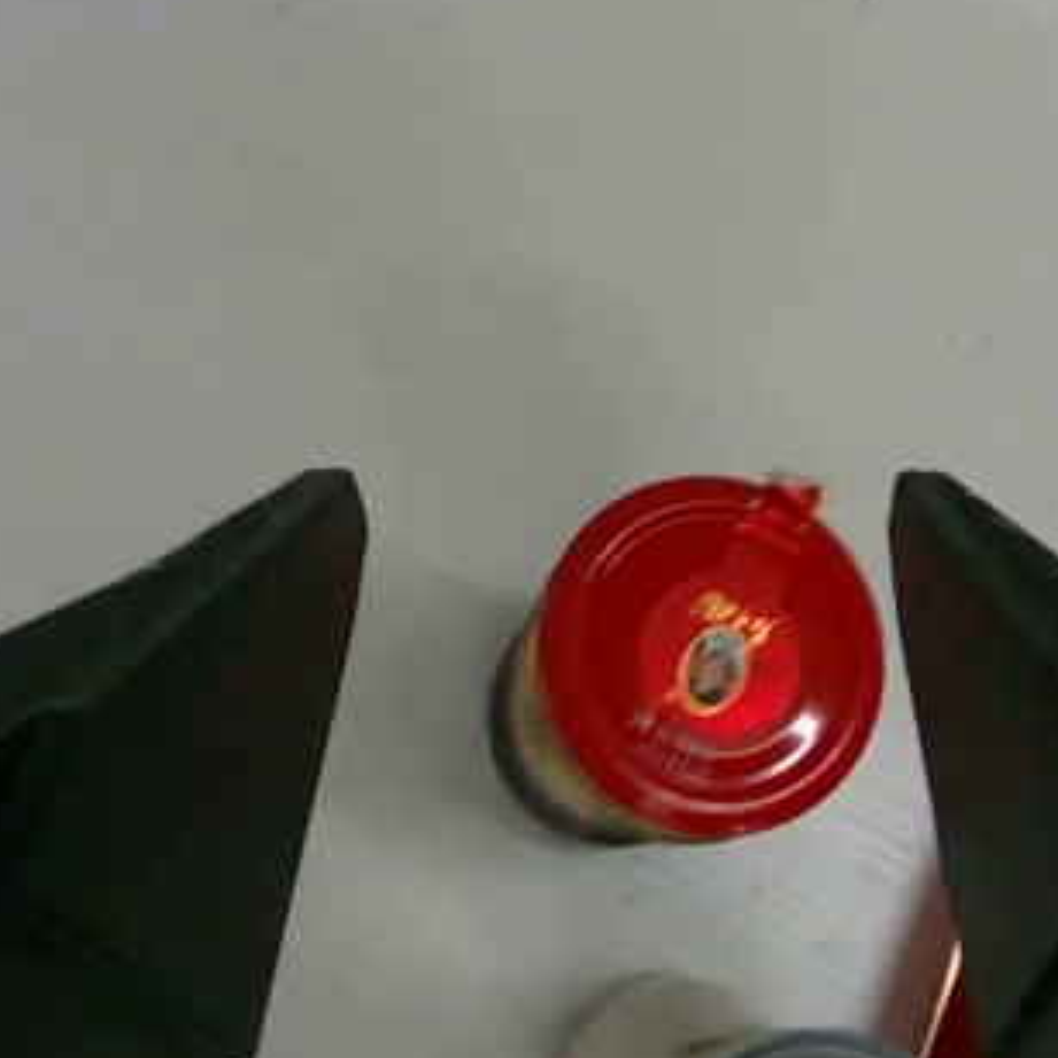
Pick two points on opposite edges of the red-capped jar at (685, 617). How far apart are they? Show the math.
Actual size ≈ 6.4 cm
Endpoints: (685, 480), (685, 839)
Size in the image = 839 - 480 = 359 px
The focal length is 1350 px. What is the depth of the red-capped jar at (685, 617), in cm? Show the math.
Depth = focal length * actual size / size in the image = 1350 * 6.4 / 359 = 24.1 cm
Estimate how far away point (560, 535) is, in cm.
38.5
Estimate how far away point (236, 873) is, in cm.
11.0
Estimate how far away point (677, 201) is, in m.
0.43
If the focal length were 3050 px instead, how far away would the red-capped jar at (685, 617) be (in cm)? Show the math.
Depth = focal length * actual size / size in the image = 3050 * 6.4 / 359 = 54.4 cm
